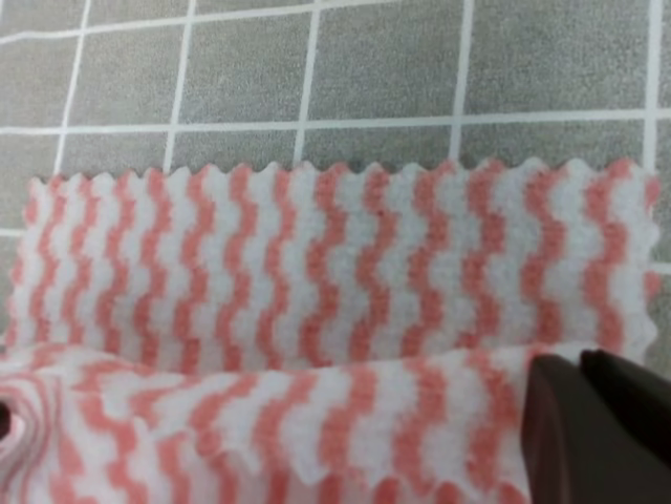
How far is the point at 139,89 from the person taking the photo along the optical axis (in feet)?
0.721

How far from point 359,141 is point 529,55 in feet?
0.166

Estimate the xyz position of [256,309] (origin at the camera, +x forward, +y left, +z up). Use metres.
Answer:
(0.188, 0.020, -0.011)

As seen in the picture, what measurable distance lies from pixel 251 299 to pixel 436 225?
0.059m

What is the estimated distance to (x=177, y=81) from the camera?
0.214 metres

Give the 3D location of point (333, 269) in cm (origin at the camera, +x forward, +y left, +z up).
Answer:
(18.1, -0.3, 0.0)

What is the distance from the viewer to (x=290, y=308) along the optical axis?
0.184 meters

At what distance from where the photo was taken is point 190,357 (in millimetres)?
194

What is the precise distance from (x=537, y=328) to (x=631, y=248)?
2.9 centimetres

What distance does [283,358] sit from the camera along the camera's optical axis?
0.182m

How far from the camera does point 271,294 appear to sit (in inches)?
7.37

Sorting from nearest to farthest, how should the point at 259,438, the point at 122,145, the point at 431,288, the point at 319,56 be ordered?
the point at 259,438 < the point at 431,288 < the point at 319,56 < the point at 122,145

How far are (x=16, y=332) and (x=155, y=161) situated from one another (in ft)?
0.252

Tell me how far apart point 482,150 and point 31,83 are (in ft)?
0.561

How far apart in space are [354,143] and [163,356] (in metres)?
0.087

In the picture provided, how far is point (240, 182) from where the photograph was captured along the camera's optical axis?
19.8 cm

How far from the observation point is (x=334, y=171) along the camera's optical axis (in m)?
0.185

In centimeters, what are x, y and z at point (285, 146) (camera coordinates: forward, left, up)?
(19.4, 1.2, 3.8)

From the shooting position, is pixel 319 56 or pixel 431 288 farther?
pixel 319 56

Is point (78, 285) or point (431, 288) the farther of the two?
point (78, 285)

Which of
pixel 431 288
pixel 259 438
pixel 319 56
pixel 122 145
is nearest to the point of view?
pixel 259 438

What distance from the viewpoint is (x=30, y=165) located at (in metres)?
0.233
